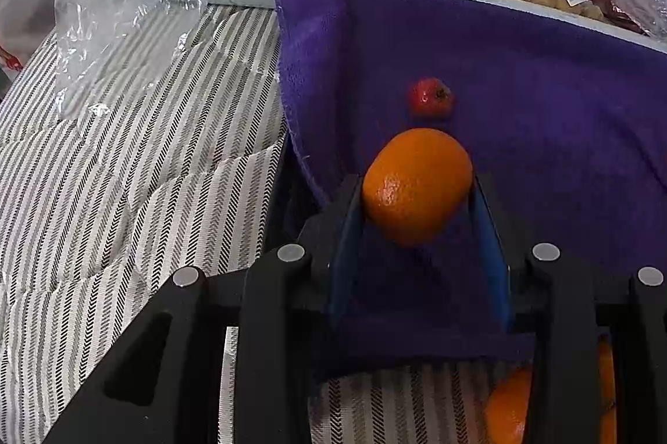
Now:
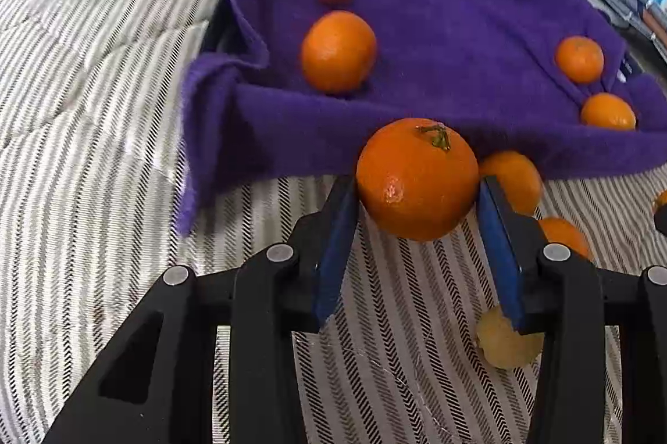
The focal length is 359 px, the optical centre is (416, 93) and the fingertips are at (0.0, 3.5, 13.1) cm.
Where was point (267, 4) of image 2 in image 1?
[344, 123]
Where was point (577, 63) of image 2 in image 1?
out of view
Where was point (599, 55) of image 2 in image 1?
out of view
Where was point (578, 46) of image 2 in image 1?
out of view
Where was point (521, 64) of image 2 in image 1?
[635, 174]
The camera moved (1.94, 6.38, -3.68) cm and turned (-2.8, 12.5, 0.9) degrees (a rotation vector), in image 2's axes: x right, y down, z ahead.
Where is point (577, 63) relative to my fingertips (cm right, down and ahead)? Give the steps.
In image 1: out of view, so can't triangulate
Depth ≈ 25.6 cm
Right of the camera ≈ 12.4 cm
Down from the camera ≈ -2.3 cm
From the fingertips = (right, down, depth) - fingertips = (12.4, -2.3, 25.6) - (0.0, 3.5, 13.1) = (12.4, -5.8, 12.5) cm
If I closed now, would that point be between the fingertips? no
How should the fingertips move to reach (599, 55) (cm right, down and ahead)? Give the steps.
In image 1: out of view, so can't triangulate
Depth ≈ 25.7 cm
Right of the camera ≈ 14.4 cm
Down from the camera ≈ -3.0 cm
From the fingertips = (right, down, depth) - fingertips = (14.4, -3.0, 25.7) - (0.0, 3.5, 13.1) = (14.4, -6.5, 12.6) cm
If I closed now, would that point be between the fingertips? no
